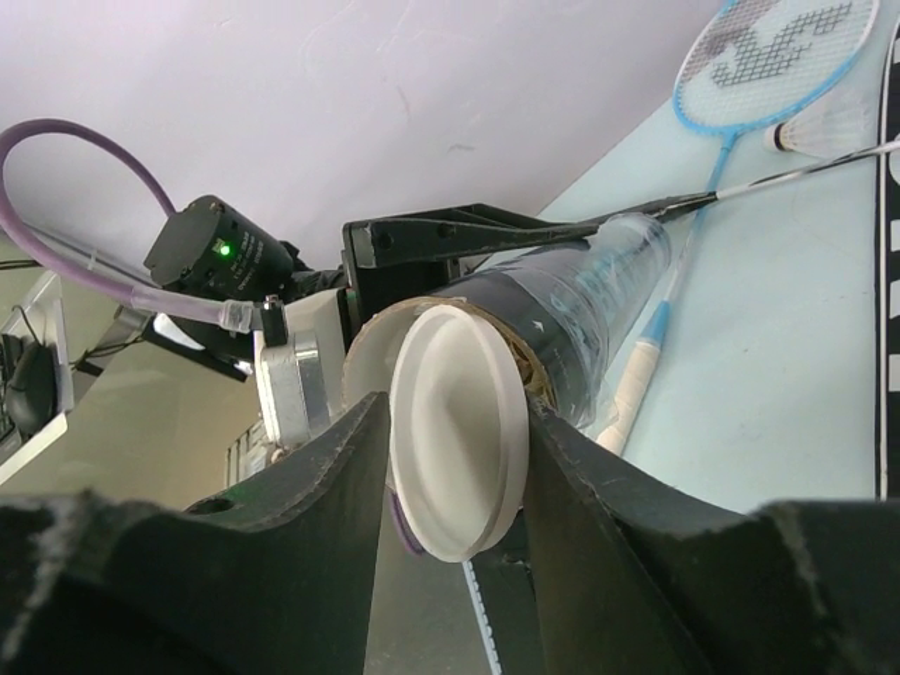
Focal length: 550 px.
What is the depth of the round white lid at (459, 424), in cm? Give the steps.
Actual size ≈ 6.7 cm
Endpoints: (459, 310), (459, 560)
Size in the image = 560 − 310 = 250 px
Distance from the camera = focal length × actual size ÷ size in the image = 550 × 6.7 ÷ 250 = 14.7 cm
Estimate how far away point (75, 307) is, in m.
0.677
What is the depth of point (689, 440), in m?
0.471
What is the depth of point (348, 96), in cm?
63.9
